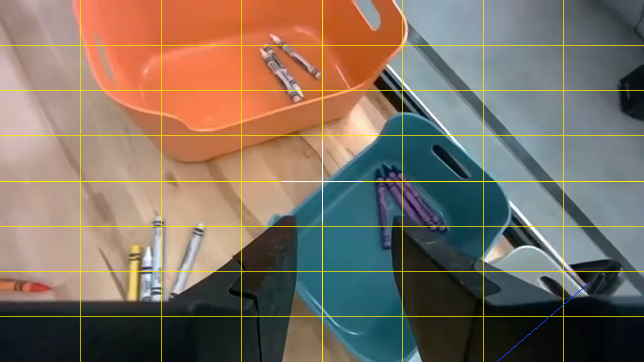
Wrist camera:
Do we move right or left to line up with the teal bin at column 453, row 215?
right

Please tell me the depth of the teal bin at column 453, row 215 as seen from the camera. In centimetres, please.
35.5

